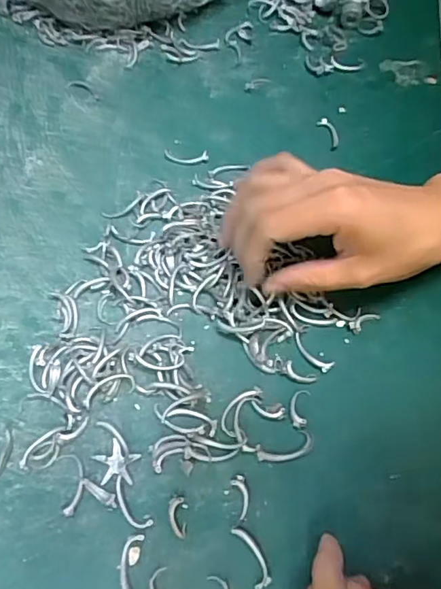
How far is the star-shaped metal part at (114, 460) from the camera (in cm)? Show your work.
Edges: (91, 456), (141, 456)
True span ≈ 2.7 cm
Span in the image = 141 - 91 = 50 px
Focal length ≈ 520 px
Distance = focal length × true span / span in the image = 520 × 2.7 / 50 = 28.1 cm
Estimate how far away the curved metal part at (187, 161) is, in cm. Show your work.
Edges: (164, 157), (209, 157)
True span ≈ 3.2 cm
Span in the image = 209 - 164 = 45 px
Distance = focal length × true span / span in the image = 520 × 3.2 / 45 = 37.0 cm
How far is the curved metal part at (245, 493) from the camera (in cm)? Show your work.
Edges: (235, 475), (245, 520)
True span ≈ 2.4 cm
Span in the image = √((245 - 235)² + (520 - 475)²) = 46 px
Distance = focal length × true span / span in the image = 520 × 2.4 / 46 = 27.1 cm
